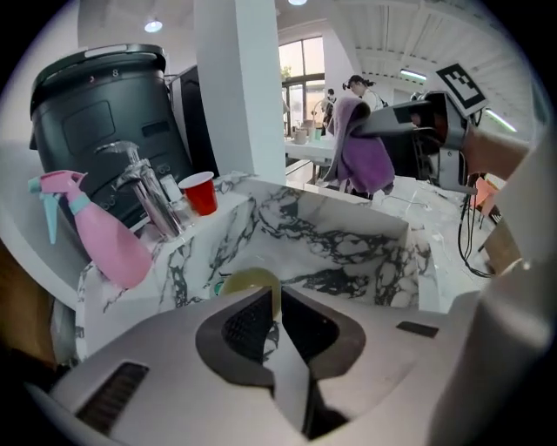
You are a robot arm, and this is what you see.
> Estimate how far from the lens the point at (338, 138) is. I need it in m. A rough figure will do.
Somewhere near 0.12 m.
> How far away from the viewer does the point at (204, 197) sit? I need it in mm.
The camera is 235 mm from the point at (204, 197).
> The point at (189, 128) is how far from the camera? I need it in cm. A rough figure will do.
Around 56 cm.
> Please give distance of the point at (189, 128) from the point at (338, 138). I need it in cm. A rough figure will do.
The distance is about 84 cm.
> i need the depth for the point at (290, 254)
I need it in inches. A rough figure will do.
The depth is 13 in.
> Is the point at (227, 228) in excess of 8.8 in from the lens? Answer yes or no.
Yes
